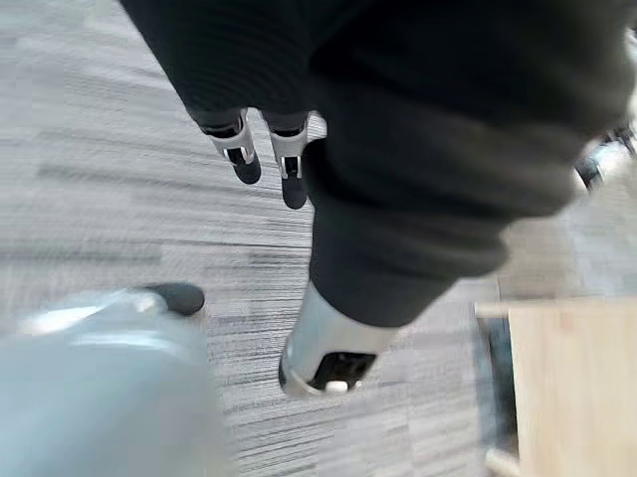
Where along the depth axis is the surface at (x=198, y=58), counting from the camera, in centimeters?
Roughly 6.7 cm from the viewpoint.
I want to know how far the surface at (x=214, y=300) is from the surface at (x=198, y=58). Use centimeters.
Approximately 51.4 cm.
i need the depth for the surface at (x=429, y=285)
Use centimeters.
Close to 6.7 cm.
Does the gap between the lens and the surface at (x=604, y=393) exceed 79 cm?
No
